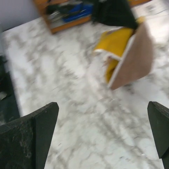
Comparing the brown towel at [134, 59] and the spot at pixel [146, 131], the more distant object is the spot at pixel [146, 131].
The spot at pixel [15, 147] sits 9 cm from the camera.
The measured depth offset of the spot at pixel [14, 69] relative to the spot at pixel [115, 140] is 21 cm.
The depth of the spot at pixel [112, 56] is 33 cm.
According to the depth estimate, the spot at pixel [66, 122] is 52 cm from the camera.
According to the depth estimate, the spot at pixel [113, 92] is 53 cm from the camera.
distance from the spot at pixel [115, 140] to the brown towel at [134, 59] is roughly 26 cm
